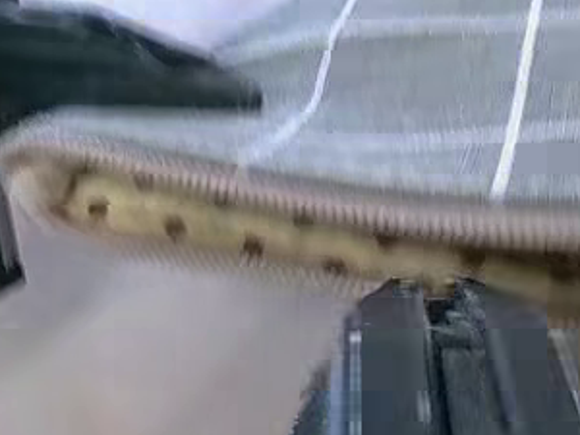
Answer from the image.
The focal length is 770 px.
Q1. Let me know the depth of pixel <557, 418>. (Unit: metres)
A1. That's 0.063 m.

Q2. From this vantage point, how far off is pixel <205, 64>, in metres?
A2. Maybe 0.154 m.

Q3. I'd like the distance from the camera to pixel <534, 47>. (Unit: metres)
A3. I'd estimate 0.137 m.

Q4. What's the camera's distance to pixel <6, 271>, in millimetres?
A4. Somewhere near 194 mm.

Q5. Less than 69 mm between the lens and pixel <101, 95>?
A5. no

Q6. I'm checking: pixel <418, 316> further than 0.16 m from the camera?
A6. no

